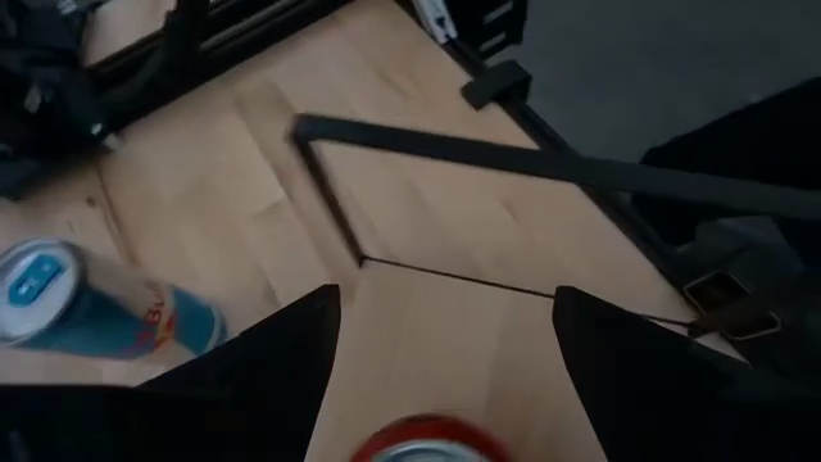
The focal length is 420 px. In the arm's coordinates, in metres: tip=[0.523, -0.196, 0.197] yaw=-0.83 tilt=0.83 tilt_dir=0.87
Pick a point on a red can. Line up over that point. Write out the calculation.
Red can: at (423, 442)
Spot straight below the gripper: (468, 382)
Offset right in the picture ≈ -0.011 m
Offset up in the picture ≈ -0.031 m
Picture right, in the arm's axes = (cos(yaw), sin(yaw)) = (cos(-0.83), sin(-0.83)) = (0.675, -0.738)
Picture up, in the arm's axes = (-sin(yaw), cos(yaw)) = (0.738, 0.675)
Move = offset right × picture right + offset up × picture up = -0.011 × (0.675, -0.738) + (-0.031) × (0.738, 0.675) = (-0.030, -0.013) m
Goal = tip + move = (0.523, -0.196) + (-0.030, -0.013) = (0.493, -0.209) m
Distance to move = √((-0.030)² + (-0.013)²) = 0.033 m
Already lined up (within 0.02 m)? 0.033 ≥ 0.02, so no
